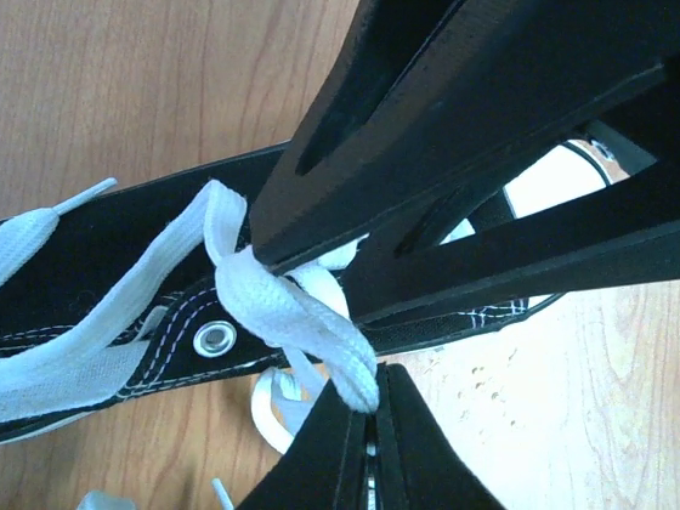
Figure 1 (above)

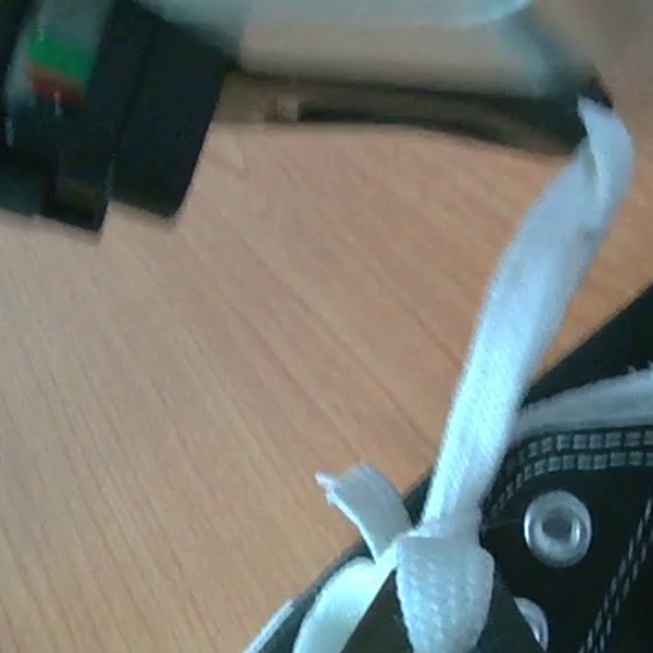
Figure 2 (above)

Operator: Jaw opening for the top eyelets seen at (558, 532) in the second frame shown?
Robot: Roughly 1 centimetre
